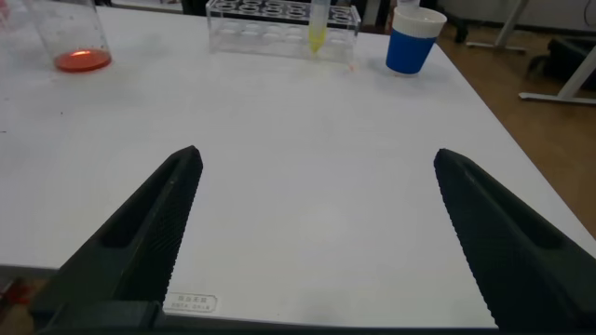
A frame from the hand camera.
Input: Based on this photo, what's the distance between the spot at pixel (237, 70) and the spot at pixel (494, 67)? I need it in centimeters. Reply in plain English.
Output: The segment joining the spot at pixel (237, 70) and the spot at pixel (494, 67) has a length of 264.0 centimeters.
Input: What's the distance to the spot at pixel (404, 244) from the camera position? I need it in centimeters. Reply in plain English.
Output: The camera sees the spot at pixel (404, 244) at a depth of 26.0 centimeters.
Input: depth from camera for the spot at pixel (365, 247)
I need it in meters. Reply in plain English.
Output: The range from the camera to the spot at pixel (365, 247) is 0.254 meters.
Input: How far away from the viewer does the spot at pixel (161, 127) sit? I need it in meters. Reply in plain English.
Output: The spot at pixel (161, 127) is at a depth of 0.349 meters.
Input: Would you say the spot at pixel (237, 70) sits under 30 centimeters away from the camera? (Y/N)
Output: N
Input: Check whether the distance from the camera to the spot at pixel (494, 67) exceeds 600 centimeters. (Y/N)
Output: N
